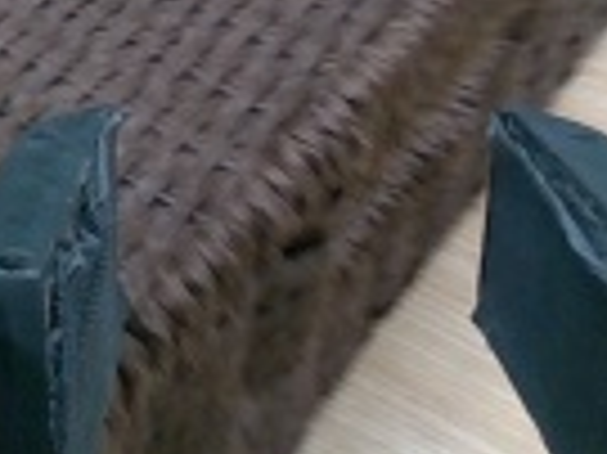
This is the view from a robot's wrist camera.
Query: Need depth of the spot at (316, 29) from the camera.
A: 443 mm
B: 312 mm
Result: B
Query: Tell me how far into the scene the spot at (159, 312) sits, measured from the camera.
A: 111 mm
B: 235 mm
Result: A
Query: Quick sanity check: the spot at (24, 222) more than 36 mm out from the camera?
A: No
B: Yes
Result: B
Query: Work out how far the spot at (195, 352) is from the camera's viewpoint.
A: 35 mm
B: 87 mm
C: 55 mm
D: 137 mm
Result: D
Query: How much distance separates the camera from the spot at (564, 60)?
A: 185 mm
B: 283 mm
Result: B
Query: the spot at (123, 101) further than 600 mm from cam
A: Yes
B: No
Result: B
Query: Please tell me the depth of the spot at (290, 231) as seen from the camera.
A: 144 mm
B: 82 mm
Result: A
